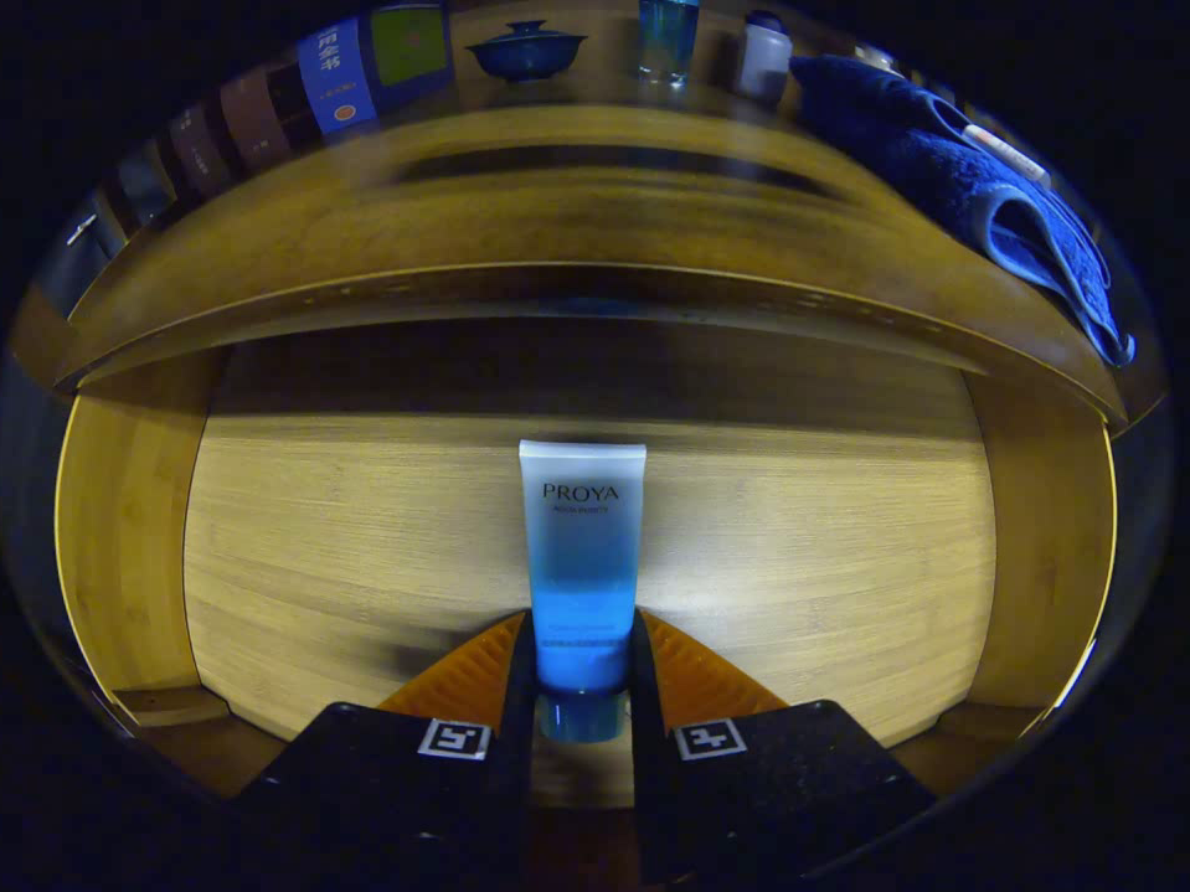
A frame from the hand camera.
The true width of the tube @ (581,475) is 3.1 cm.
